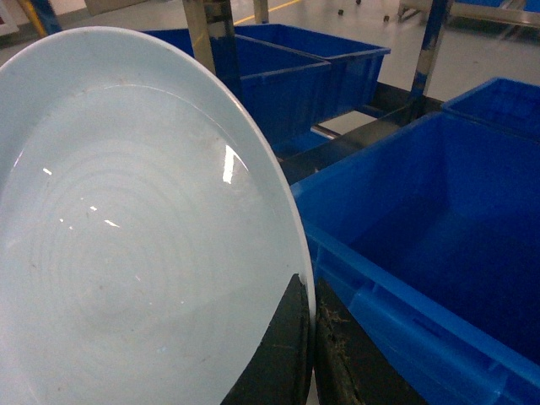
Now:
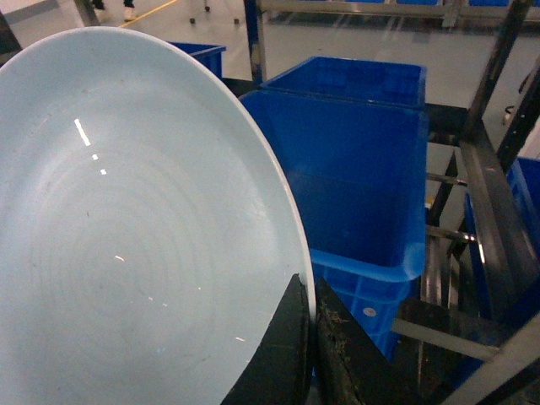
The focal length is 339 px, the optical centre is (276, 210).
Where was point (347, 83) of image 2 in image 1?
[530, 116]
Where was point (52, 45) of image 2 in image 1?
moved
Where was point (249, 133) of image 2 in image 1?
moved
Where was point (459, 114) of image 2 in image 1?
out of view
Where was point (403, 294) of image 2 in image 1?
out of view
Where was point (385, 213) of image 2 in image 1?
out of view
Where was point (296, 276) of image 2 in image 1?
on the gripper
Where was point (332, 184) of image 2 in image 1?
[500, 239]
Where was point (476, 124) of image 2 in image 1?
out of view
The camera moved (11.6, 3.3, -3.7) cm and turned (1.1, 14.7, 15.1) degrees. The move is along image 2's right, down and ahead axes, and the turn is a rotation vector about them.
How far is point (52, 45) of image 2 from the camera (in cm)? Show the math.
Same point in image 1: it moved, so can't triangulate
Depth by eye ≈ 11.6 cm
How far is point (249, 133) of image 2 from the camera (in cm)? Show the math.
Same point in image 1: it moved, so can't triangulate
Depth by eye ≈ 9.4 cm
